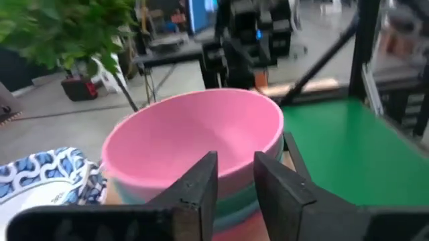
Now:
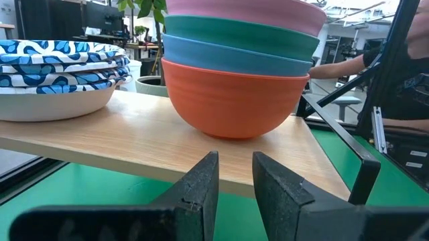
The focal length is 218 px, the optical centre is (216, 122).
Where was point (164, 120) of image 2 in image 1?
hidden
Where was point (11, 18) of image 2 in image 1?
out of view
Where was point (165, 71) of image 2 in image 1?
hidden
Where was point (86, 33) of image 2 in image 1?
hidden
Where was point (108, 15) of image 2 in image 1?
hidden
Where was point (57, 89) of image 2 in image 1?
out of view
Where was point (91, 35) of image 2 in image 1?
hidden
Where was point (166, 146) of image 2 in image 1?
out of view
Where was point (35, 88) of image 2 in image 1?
out of view
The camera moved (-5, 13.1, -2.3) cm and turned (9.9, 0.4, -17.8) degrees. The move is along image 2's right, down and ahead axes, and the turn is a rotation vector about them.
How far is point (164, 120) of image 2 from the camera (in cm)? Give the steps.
In image 1: hidden, so can't triangulate
Depth by eye ≈ 24.9 cm
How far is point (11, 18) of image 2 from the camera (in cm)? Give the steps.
In image 1: out of view, so can't triangulate
Depth by eye ≈ 266.8 cm
